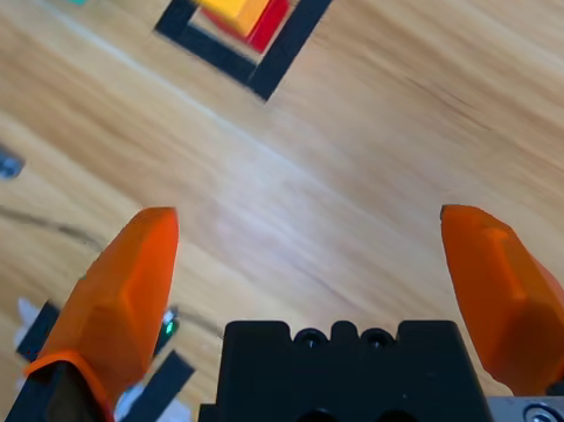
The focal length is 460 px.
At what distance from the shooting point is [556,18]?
301 millimetres

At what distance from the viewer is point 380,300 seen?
0.340m

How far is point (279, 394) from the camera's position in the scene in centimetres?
7.0

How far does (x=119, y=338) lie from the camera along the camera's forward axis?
4.03 inches

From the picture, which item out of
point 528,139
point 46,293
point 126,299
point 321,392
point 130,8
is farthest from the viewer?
point 46,293

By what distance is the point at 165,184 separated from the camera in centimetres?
35.1

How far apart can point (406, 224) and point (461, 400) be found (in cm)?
27.0

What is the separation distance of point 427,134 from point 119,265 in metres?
0.263

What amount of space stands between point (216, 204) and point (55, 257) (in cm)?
14.1

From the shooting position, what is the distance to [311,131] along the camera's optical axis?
0.332m

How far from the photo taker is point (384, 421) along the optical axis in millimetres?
68

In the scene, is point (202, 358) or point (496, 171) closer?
point (496, 171)

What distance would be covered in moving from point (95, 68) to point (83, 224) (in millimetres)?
122

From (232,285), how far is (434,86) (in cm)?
20.8

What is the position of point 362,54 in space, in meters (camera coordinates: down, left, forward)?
(-0.112, -0.057, 0.321)

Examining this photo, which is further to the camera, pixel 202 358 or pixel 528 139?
pixel 202 358

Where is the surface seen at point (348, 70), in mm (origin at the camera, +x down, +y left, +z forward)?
(-101, -48, 323)

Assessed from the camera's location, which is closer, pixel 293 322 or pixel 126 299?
pixel 126 299

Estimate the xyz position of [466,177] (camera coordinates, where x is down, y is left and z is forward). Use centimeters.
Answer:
(-2.4, -13.1, 32.1)

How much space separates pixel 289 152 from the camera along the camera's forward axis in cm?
33.6

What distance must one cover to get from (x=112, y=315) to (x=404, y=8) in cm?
29.6

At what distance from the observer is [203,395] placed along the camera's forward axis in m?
0.366

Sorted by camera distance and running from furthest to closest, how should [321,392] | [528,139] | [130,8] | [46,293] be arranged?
[46,293]
[130,8]
[528,139]
[321,392]
